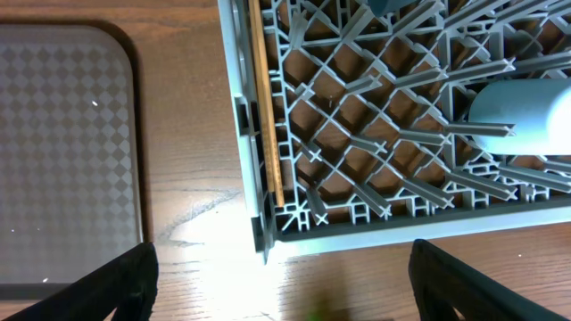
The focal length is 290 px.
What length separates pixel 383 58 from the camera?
0.310 metres

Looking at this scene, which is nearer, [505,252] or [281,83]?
[281,83]

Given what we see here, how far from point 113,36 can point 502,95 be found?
0.390 metres

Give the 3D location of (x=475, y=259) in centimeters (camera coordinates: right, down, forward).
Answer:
(23.5, 12.2, 34.9)

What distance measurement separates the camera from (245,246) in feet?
1.119

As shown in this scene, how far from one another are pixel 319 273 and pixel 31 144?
357mm

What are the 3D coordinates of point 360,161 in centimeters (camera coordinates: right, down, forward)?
(8.8, 0.3, 32.7)

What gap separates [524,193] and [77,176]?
1.645ft

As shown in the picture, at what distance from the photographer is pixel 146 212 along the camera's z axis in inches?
13.11

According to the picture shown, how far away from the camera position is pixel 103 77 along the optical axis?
307 millimetres

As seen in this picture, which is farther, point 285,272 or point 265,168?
point 285,272

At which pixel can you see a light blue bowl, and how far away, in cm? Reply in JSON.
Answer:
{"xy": [527, 112], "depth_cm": 23.4}

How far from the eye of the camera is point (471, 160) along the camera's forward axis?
31.1 centimetres

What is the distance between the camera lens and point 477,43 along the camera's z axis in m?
0.288

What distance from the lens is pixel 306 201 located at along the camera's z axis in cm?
31.5

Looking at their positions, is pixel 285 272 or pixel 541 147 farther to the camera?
pixel 285 272

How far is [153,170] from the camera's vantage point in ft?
1.064

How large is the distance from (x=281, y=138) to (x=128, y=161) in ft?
0.567
